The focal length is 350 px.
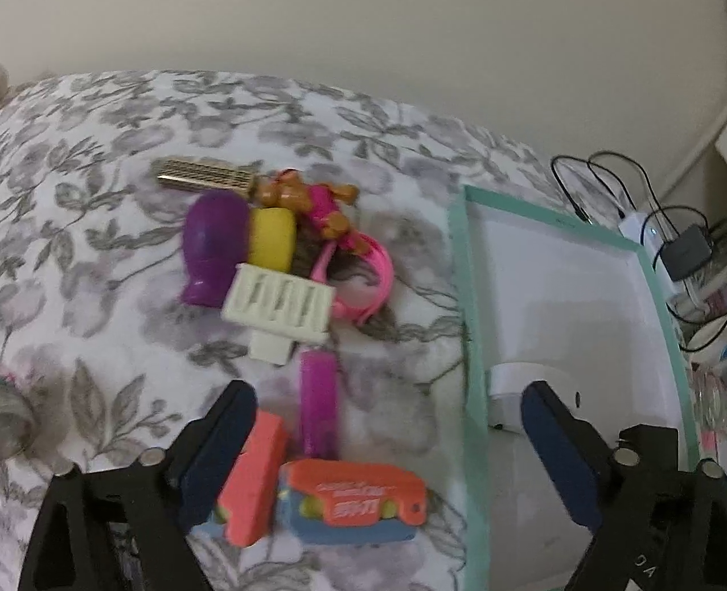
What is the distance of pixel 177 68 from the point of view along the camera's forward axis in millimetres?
358

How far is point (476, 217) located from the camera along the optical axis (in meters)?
0.279

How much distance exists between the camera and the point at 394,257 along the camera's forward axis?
0.809 ft

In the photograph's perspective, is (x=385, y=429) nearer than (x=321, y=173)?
Yes

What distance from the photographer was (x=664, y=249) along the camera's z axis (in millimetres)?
287

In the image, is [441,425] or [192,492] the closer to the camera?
[192,492]

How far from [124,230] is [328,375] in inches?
7.29

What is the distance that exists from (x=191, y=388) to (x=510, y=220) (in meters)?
0.275

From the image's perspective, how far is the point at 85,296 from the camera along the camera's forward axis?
0.598ft

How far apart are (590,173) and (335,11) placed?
0.393 meters

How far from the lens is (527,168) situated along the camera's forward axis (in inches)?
13.93

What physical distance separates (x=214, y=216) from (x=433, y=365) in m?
0.155

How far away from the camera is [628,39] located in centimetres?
25.0

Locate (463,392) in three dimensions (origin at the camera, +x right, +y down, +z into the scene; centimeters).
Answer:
(6.1, 6.0, 20.5)

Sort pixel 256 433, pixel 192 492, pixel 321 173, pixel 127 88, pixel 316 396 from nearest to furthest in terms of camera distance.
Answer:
1. pixel 192 492
2. pixel 256 433
3. pixel 316 396
4. pixel 321 173
5. pixel 127 88

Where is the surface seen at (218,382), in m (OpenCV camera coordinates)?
(-0.081, 0.049, 0.180)

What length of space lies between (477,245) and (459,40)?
0.266m

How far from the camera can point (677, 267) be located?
0.271 meters

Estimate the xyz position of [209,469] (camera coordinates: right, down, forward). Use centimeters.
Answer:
(-4.0, 4.5, 7.6)

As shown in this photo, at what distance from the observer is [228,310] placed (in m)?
0.154

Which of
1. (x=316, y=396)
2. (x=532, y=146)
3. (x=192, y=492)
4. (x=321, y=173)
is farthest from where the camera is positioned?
(x=532, y=146)

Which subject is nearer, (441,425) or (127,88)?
(441,425)

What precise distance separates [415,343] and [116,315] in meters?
0.194
